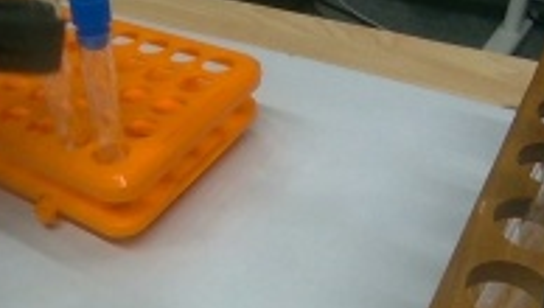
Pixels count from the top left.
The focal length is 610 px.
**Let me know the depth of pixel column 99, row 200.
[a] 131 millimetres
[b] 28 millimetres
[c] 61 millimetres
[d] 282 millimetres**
[d]

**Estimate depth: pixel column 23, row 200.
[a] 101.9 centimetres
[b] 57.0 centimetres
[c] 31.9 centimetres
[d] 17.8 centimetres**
[c]

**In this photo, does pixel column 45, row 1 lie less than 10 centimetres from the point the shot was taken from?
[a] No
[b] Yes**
[a]

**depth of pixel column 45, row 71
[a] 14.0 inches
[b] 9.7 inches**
[b]

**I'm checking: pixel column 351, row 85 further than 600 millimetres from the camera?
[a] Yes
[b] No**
[b]

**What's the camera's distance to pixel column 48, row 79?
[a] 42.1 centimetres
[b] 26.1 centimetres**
[b]

